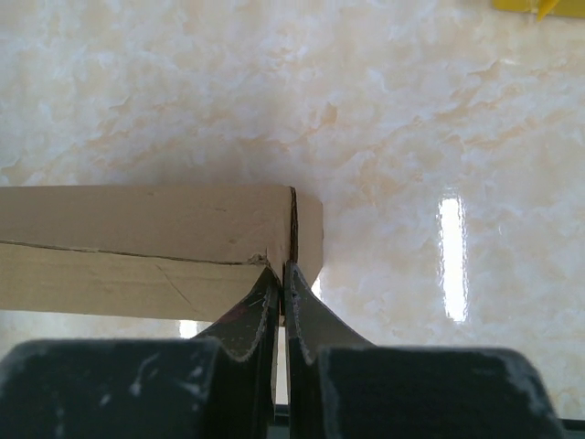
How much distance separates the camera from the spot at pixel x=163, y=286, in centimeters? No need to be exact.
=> Roughly 17 centimeters
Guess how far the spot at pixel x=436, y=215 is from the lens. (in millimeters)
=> Roughly 319 millimeters
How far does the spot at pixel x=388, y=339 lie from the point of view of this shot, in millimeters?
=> Roughly 330 millimeters
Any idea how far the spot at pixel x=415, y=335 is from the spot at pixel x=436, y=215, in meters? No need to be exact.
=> Roughly 0.11 meters
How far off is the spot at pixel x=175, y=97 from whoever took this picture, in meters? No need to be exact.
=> Roughly 0.36 meters
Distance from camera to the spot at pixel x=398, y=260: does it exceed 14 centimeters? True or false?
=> True
